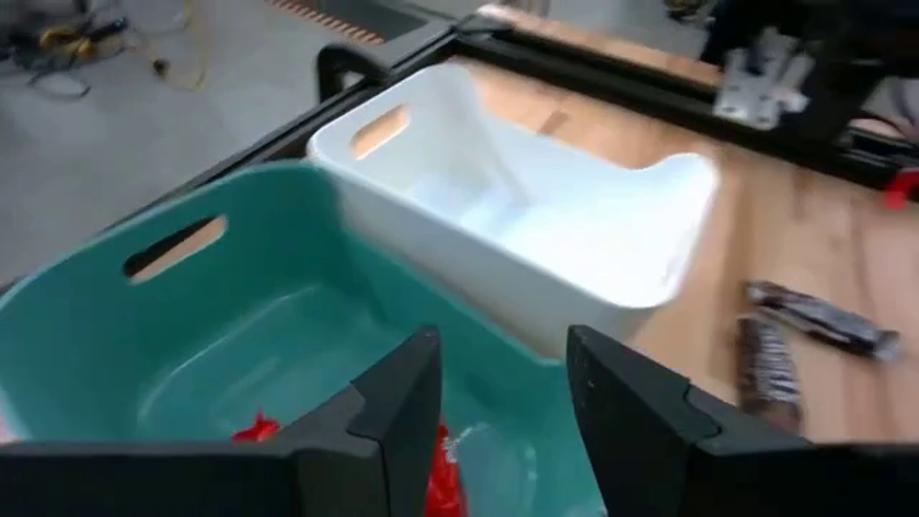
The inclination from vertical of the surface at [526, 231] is 89°.
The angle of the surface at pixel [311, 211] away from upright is 14°.
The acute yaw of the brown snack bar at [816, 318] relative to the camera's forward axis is 63°.
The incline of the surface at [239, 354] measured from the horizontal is 5°.
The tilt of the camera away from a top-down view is 44°.
